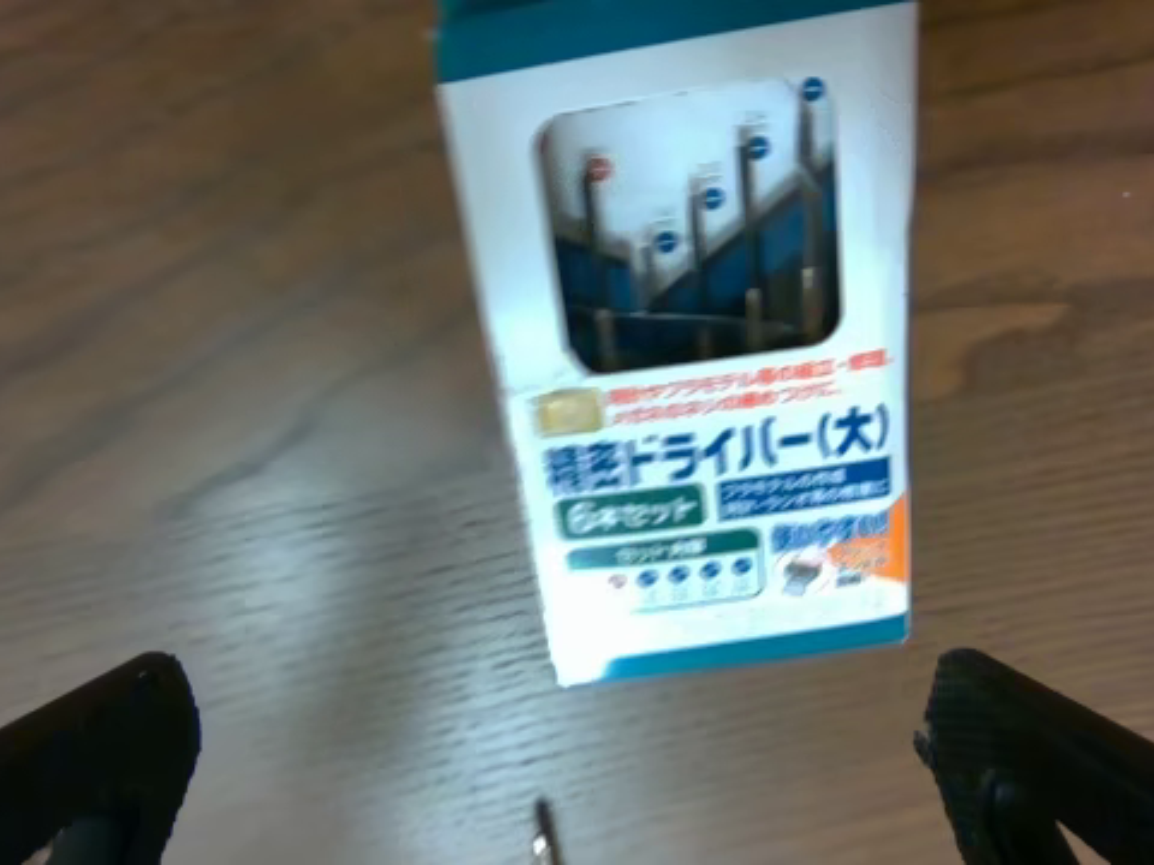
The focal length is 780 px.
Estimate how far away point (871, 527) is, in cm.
15.2
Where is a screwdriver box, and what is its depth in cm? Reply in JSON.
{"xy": [683, 133], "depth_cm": 14.1}
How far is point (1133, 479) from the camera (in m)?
0.172
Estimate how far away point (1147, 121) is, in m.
0.145
